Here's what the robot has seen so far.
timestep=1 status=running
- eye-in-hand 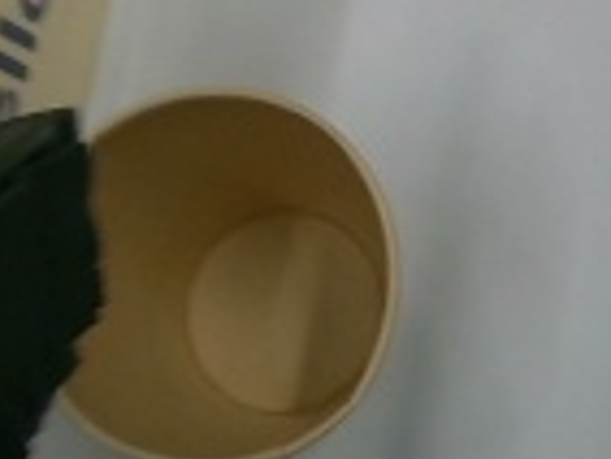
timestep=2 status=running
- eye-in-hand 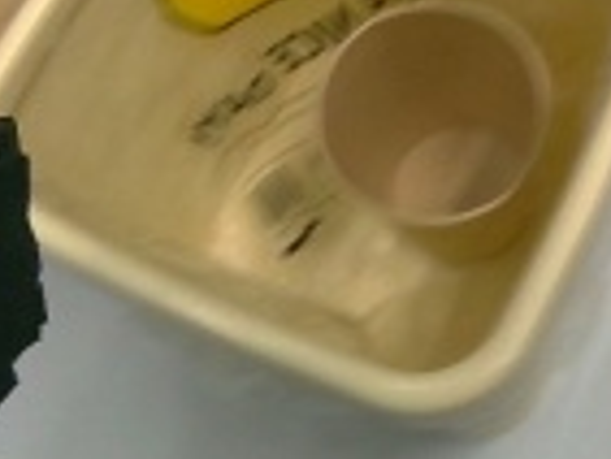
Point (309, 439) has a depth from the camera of 35 centimeters.
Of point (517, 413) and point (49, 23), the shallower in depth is point (49, 23).
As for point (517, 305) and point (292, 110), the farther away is point (292, 110).
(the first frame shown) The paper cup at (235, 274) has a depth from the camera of 26 centimeters.
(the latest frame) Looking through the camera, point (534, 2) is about 31 centimeters away.
